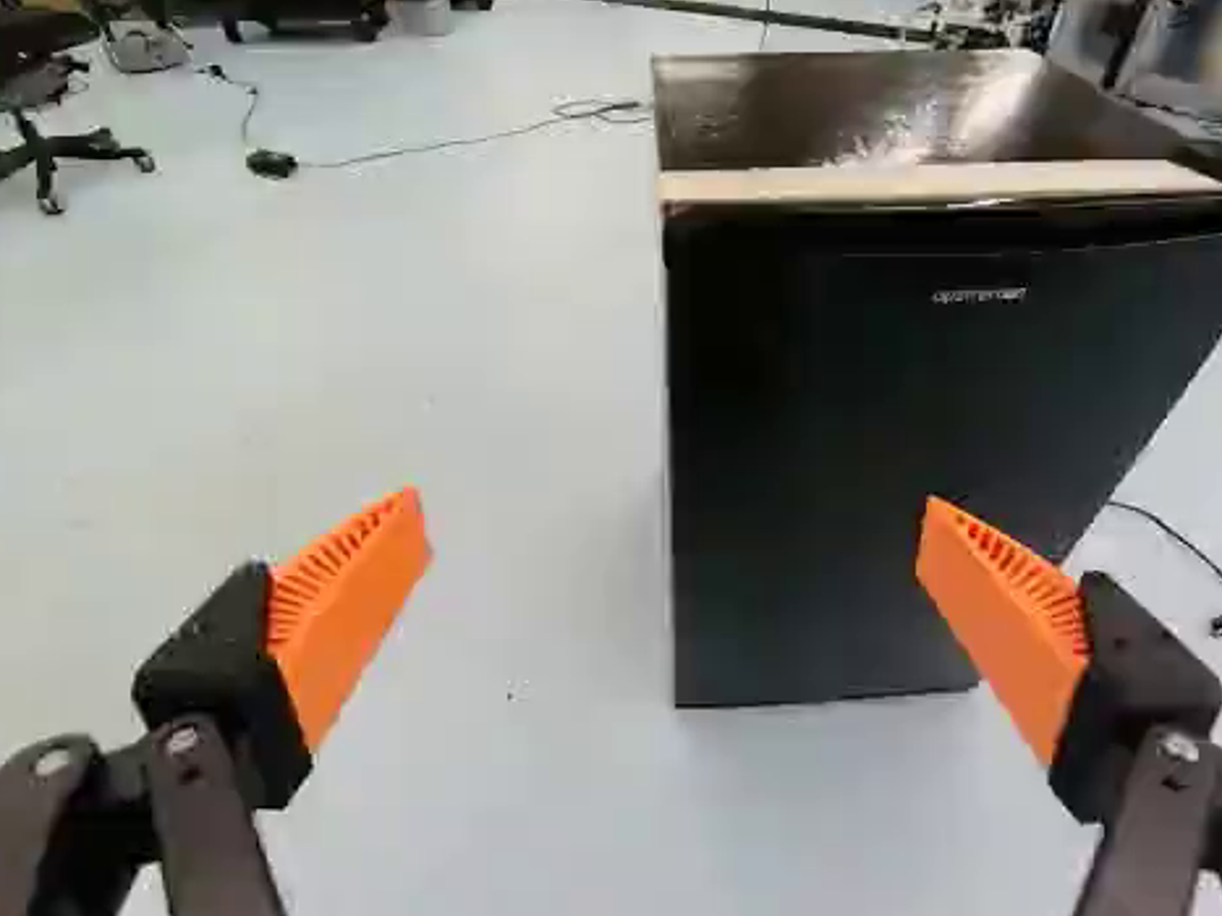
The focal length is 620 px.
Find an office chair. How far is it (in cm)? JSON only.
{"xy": [40, 140], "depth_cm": 213.9}
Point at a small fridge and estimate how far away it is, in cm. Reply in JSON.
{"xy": [927, 414], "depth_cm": 54.2}
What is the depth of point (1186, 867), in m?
0.085
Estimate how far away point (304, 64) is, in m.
3.459
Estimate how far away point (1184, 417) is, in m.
1.410
